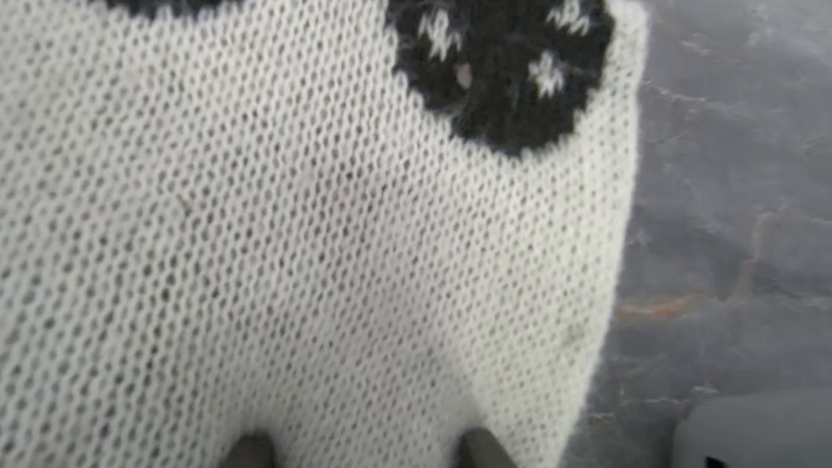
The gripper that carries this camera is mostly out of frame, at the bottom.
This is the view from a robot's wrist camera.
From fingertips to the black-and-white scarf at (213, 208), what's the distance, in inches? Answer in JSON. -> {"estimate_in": 2.4}
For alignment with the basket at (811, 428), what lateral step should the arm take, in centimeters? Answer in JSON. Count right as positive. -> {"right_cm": 11.4}
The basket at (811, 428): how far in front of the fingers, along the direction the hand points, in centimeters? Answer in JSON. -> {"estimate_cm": 0.7}
